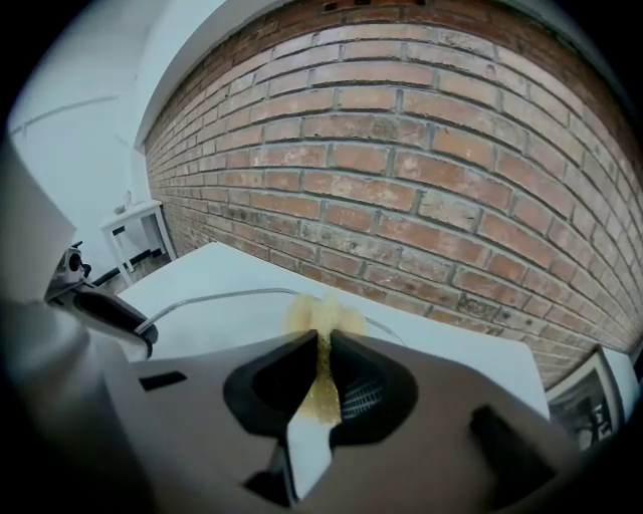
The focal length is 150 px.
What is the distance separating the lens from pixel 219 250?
344 mm

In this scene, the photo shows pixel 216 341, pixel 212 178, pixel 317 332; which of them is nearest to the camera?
pixel 317 332

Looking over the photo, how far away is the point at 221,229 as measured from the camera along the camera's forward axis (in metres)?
0.57

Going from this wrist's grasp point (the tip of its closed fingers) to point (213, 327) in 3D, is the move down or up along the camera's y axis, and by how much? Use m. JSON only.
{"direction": "down", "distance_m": 0.050}

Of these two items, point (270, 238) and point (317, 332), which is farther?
point (270, 238)

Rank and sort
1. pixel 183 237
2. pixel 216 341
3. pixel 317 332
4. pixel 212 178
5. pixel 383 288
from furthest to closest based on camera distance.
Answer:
pixel 183 237, pixel 212 178, pixel 383 288, pixel 216 341, pixel 317 332

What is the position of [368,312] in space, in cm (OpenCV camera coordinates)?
(7.1, 8.9, 22.5)

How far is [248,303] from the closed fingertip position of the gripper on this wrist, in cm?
16.5

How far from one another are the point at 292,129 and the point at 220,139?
31.2 cm

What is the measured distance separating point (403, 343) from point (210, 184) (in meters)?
0.76

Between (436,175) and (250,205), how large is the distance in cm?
47.7

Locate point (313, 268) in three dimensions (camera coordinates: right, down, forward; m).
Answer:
(-0.026, 0.034, 0.423)

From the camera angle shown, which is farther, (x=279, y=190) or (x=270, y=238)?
(x=270, y=238)

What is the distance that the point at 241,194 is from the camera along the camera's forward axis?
429mm

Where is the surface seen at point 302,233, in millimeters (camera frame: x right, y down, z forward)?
(-52, -60, 387)

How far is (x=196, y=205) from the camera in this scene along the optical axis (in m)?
0.60

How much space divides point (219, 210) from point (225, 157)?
8.30 inches

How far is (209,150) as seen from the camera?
41.5 centimetres

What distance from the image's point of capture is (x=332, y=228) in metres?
0.34

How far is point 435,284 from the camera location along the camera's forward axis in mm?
290

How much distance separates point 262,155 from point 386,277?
0.44 metres

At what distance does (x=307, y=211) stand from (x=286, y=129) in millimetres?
203

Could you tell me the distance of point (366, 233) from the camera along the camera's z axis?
0.32 m

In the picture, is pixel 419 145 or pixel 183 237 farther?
pixel 183 237

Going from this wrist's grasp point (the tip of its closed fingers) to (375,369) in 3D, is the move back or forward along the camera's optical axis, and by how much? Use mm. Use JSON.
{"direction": "back", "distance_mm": 49}

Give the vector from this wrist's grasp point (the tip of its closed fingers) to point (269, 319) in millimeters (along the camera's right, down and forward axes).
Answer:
(-70, 39, 97)

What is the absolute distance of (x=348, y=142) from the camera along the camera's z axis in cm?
24.9
